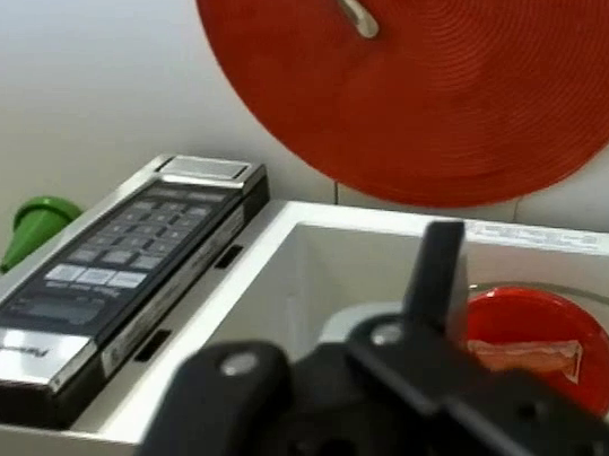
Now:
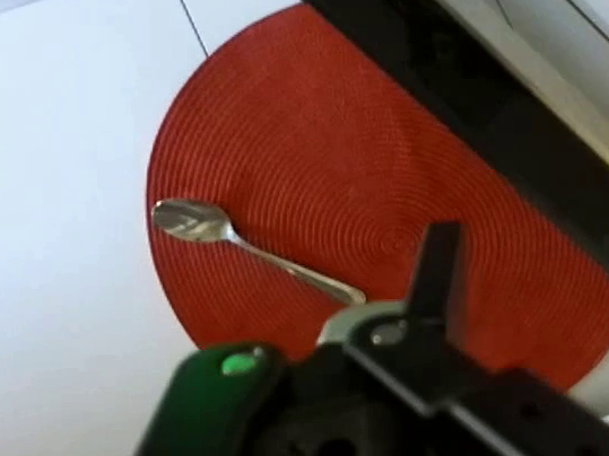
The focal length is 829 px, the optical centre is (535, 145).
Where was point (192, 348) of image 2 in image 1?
[193, 14]
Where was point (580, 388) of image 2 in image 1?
[531, 200]
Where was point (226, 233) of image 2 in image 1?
out of view
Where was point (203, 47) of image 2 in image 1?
out of view
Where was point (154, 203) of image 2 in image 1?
out of view
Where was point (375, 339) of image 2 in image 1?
on the gripper
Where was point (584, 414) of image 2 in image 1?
on the gripper
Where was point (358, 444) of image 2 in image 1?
on the gripper
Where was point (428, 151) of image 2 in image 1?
out of view
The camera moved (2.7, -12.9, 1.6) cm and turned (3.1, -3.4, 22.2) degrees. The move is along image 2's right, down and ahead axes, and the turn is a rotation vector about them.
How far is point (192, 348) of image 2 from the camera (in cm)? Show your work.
In image 1: (193, 14)
Lens distortion: small
Without the rotation = (193, 14) rotated by (-3.1, 3.4, -22.2) degrees = (234, 187)
Parallax in y = 187 − 348 = -161 px
Pixels from centre = 187 − 145 = 42 px
Depth = (focal length × move down − pixels from centre × move ahead) / parallax = (829 × (-12.9) − 42 × 1.6) / (-161) = (-10694.1 − 67.2) / (-161) = -10761.3 / (-161) = 66.8 cm
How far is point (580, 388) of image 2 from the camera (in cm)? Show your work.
In image 1: (531, 200)
Lens distortion: small
Without the rotation = (531, 200) rotated by (-3.1, 3.4, -22.2) degrees = (609, 232)
Parallax in y = 232 − 388 = -156 px
Pixels from centre = 232 − 145 = 87 px
Depth = (focal length × move down − pixels from centre × move ahead) / parallax = (829 × (-12.9) − 87 × 1.6) / (-156) = (-10694.1 − 139.2) / (-156) = -10833.3 / (-156) = 69.4 cm
